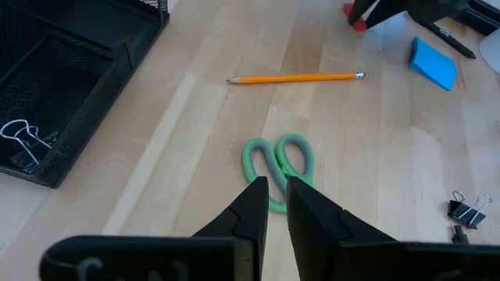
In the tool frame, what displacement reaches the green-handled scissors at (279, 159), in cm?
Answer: Using the gripper's own axes, the move from the fingertips to the green-handled scissors at (279, 159) is 1.5 centimeters right, 4.3 centimeters down and 12.8 centimeters forward.
